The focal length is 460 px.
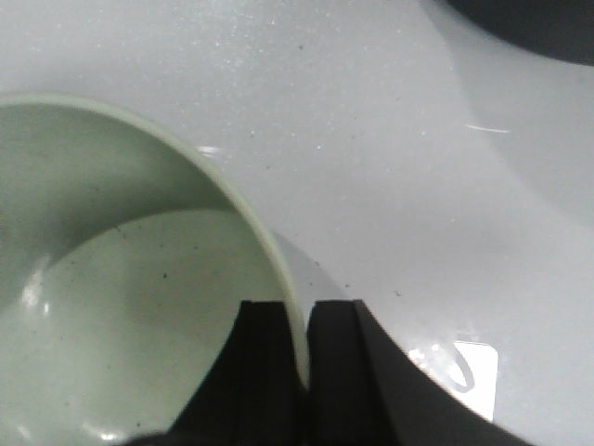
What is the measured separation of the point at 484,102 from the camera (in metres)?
0.157

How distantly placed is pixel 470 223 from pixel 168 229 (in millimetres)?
103

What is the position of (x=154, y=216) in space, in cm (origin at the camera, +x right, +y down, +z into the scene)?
(-4.7, 0.2, 15.6)

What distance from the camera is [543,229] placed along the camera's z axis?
0.155m

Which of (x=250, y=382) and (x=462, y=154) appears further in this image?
(x=462, y=154)

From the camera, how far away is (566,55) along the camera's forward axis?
0.499 ft

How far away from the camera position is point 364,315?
107 mm

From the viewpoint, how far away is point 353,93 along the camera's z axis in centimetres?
16.2

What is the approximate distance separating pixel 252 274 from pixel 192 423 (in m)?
0.081

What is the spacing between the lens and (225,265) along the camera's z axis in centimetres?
15.4

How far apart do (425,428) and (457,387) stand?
0.331 ft

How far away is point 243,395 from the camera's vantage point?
0.081 metres

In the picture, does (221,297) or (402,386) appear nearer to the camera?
(402,386)

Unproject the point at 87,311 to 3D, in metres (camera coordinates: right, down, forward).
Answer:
(-0.070, 0.034, 0.156)

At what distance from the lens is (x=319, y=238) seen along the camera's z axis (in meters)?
0.164

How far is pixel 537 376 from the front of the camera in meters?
0.156

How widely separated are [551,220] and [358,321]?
3.55 inches

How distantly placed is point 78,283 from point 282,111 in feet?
0.303

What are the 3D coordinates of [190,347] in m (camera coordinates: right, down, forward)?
(-0.035, 0.045, 0.154)
